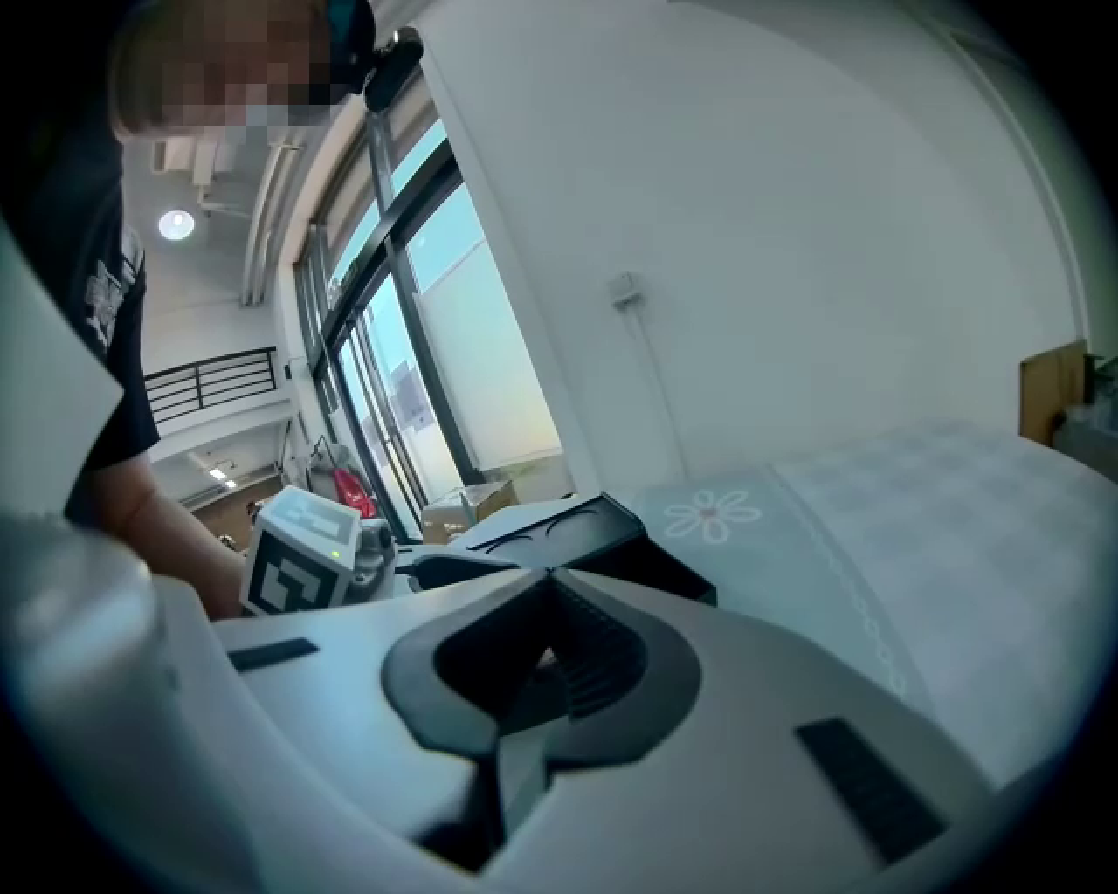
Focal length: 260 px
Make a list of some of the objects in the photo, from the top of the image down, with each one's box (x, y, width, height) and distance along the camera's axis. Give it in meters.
red bag: [334, 468, 43, 51]; 2.072 m
cardboard box: [421, 482, 94, 63]; 1.145 m

